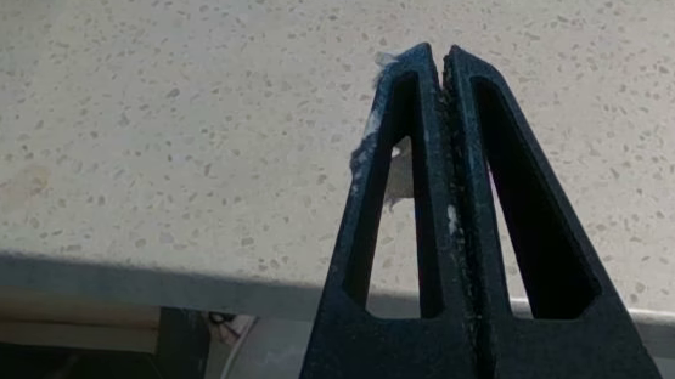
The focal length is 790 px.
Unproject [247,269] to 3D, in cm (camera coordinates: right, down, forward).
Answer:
(-3.1, 2.8, 28.6)

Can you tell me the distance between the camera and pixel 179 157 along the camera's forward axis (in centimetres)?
30.9

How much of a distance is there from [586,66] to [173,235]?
0.591ft

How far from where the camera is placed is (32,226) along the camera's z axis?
29.8 centimetres

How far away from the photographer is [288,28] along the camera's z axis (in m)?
0.337

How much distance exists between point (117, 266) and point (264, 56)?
10.4 cm

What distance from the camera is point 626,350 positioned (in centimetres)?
8.2

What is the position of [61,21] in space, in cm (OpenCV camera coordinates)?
(-12.0, -7.4, 34.3)

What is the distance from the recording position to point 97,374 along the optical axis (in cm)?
100.0

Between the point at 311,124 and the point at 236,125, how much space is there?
1.18 inches

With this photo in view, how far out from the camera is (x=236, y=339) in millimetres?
1189

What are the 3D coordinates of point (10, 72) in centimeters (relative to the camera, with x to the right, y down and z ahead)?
(-13.6, -5.0, 33.1)

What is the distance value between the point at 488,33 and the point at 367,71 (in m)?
0.056

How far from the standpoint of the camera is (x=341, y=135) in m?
0.310

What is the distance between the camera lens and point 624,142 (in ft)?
1.003

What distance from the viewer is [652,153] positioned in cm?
30.3
